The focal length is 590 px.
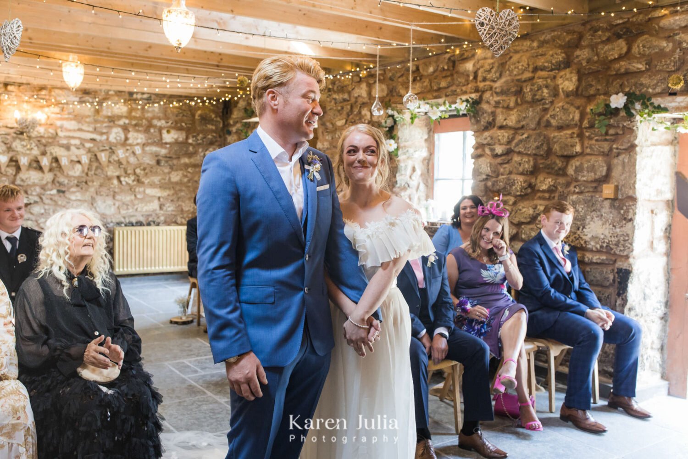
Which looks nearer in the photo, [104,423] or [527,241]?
[104,423]

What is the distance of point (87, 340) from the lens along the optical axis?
2.36 meters

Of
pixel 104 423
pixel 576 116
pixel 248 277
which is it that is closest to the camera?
pixel 248 277

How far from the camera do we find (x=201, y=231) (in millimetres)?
1684

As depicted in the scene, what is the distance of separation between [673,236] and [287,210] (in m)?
3.33

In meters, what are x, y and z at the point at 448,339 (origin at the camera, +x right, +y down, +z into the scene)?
(0.58, 0.61, 3.27)

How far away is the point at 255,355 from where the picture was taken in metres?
1.69

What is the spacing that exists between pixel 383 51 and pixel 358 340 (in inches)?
161

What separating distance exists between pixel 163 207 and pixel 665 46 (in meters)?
6.87

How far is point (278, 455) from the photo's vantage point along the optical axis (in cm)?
185

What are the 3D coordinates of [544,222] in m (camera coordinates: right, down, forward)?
(1.30, -0.04, 3.85)

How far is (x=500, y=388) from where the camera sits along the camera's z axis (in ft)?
11.0

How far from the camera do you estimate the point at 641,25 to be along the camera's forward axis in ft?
12.2

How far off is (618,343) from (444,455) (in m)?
1.47

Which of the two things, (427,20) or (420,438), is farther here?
(427,20)

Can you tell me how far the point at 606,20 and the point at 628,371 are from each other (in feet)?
7.40

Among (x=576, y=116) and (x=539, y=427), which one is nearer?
(x=539, y=427)

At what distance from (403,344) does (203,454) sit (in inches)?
48.9

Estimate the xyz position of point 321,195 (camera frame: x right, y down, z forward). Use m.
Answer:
(-0.07, -0.11, 1.89)

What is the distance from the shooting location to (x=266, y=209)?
171 cm

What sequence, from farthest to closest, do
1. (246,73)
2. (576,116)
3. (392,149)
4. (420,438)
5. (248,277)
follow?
(246,73) → (392,149) → (576,116) → (420,438) → (248,277)

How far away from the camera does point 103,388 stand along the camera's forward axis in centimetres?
234

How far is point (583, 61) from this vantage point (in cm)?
402
